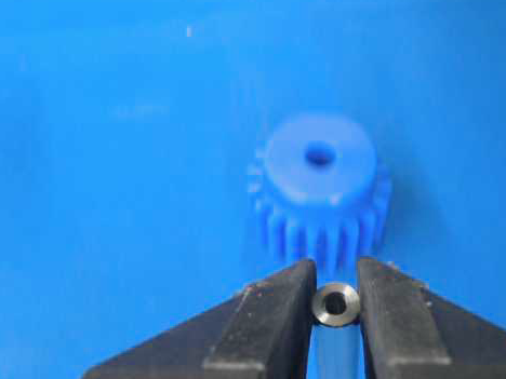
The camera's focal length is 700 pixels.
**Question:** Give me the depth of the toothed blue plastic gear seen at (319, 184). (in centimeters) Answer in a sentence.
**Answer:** It's roughly 28.8 centimetres from the lens.

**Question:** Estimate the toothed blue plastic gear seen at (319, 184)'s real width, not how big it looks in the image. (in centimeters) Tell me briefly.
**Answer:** Just about 6.2 centimetres.

